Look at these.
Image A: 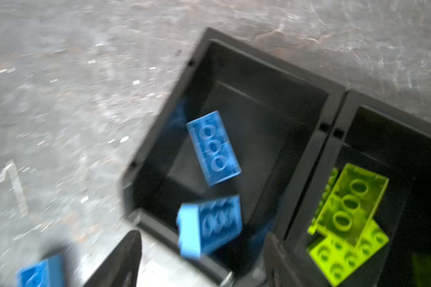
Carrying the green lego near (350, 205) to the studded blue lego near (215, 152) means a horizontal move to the left in the frame.
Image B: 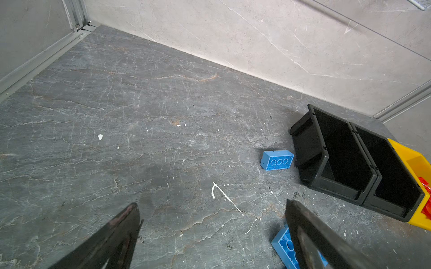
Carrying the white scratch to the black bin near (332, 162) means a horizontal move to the right in the frame.
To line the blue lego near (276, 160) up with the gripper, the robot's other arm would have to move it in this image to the left.
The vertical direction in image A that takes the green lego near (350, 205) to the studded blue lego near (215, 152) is up.
